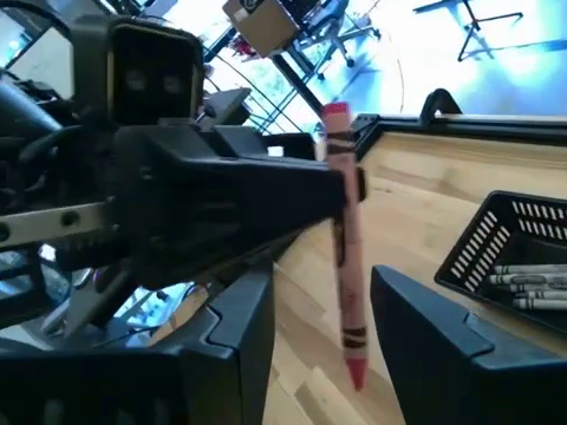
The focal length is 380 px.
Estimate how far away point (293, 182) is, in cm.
11.8
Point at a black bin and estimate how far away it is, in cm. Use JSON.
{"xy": [527, 229], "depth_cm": 36.9}
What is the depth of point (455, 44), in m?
2.510
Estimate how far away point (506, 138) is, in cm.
48.3
